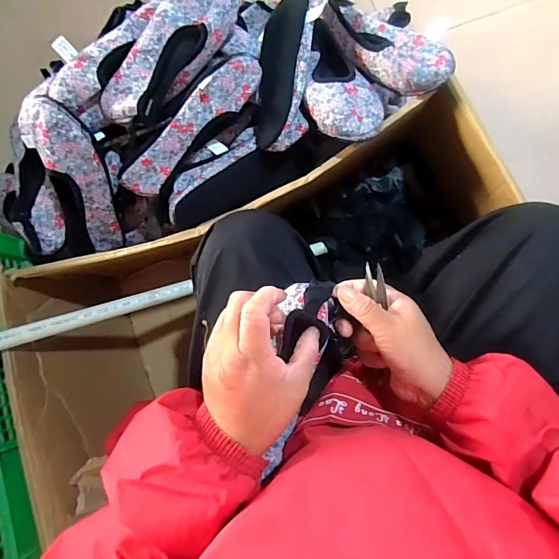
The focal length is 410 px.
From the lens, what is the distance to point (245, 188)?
0.645 meters

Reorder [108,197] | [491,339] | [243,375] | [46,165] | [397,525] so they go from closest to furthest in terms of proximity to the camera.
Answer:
[397,525], [243,375], [491,339], [46,165], [108,197]

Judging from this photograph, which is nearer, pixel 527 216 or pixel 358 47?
pixel 527 216

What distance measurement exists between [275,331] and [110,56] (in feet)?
1.567

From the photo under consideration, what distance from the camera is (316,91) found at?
1.840ft

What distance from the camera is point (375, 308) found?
35.8cm

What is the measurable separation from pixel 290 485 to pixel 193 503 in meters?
0.070

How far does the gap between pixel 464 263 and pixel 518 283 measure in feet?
0.222

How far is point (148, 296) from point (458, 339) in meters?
0.464

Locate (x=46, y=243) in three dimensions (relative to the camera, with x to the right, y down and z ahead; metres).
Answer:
(-0.364, -0.057, 0.688)

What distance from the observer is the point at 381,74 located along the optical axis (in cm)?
57.8

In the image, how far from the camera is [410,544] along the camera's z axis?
0.224 m

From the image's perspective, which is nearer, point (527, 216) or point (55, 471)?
point (527, 216)

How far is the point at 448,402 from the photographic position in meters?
0.336

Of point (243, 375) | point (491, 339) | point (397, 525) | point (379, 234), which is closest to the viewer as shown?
point (397, 525)

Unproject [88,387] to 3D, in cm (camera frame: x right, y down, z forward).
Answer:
(-36.1, 20.7, 83.1)

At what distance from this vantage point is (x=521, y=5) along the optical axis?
33.95 inches

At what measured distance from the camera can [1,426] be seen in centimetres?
62.3

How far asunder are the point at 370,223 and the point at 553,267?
390 mm

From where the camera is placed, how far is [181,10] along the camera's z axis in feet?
1.912

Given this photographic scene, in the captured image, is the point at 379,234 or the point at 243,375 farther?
the point at 379,234

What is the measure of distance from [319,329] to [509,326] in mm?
217

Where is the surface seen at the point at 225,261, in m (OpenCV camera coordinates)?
(-0.054, -0.020, 0.439)
